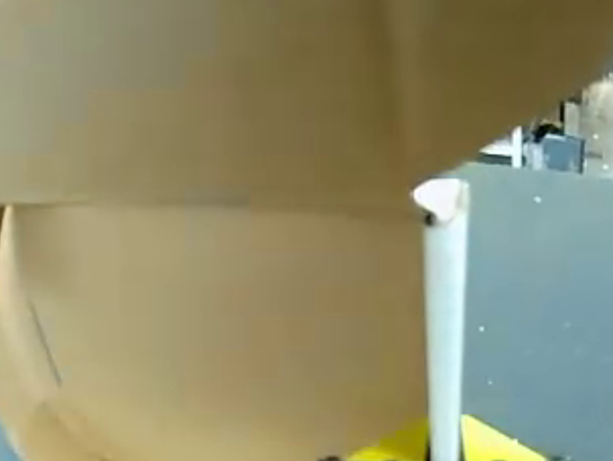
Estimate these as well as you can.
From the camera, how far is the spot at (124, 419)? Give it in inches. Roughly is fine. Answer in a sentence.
The camera sees the spot at (124, 419) at a depth of 7 in.
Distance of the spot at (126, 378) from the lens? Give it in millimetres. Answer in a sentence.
The distance between the lens and the spot at (126, 378) is 155 mm.
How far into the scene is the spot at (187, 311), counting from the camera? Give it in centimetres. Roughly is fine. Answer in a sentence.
The spot at (187, 311) has a depth from the camera of 13 cm.
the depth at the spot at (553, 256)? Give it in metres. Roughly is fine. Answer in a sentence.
The camera sees the spot at (553, 256) at a depth of 0.32 m.
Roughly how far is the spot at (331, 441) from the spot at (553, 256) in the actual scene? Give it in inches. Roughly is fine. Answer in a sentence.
distance from the spot at (331, 441) to the spot at (553, 256) is roughly 11 in
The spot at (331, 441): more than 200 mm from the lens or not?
No.
